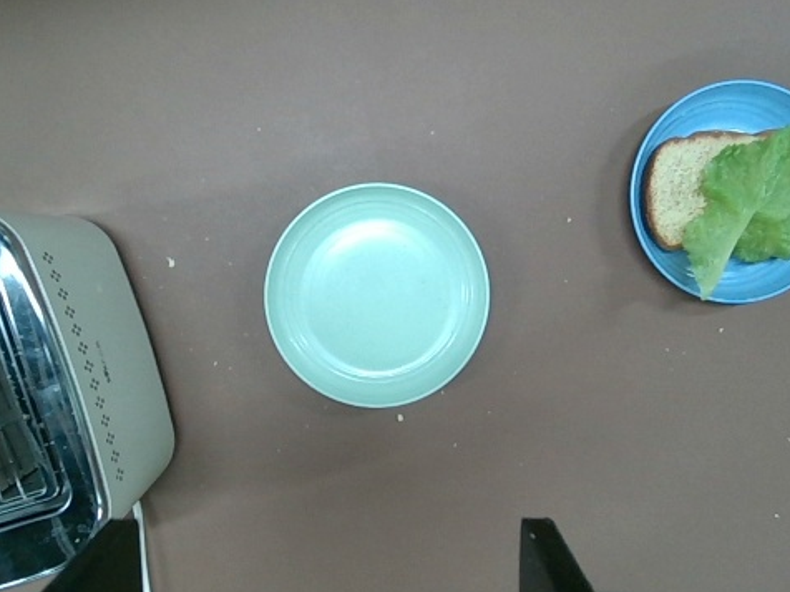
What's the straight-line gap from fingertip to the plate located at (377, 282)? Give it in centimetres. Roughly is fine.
43 centimetres in a straight line.

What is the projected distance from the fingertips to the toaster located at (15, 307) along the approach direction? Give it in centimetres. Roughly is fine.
That'd be 24 centimetres.

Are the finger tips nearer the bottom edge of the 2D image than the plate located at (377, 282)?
Yes.

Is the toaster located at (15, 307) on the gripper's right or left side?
Easy: left.

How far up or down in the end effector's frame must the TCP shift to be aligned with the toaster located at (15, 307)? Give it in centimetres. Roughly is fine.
Shift 3 centimetres up.

